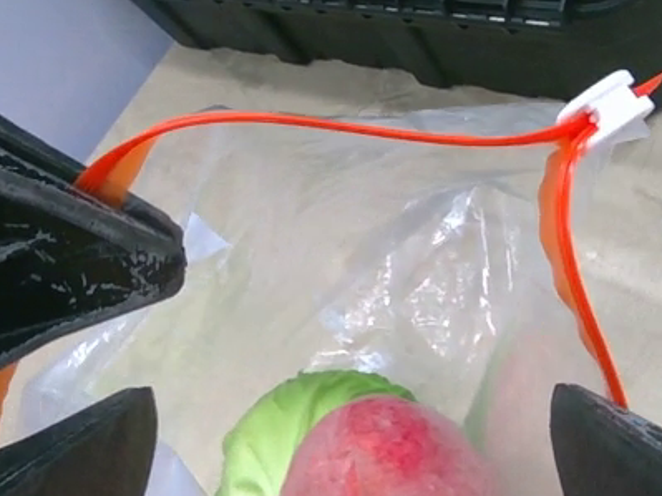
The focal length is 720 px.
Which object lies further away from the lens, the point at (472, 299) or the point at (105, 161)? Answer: point at (472, 299)
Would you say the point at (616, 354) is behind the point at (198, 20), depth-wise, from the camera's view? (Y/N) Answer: N.
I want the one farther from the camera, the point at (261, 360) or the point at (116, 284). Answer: point at (261, 360)
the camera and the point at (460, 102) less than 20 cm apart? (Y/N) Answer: N.
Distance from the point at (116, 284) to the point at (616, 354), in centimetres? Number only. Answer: 25
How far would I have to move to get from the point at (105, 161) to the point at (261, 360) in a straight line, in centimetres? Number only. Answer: 29
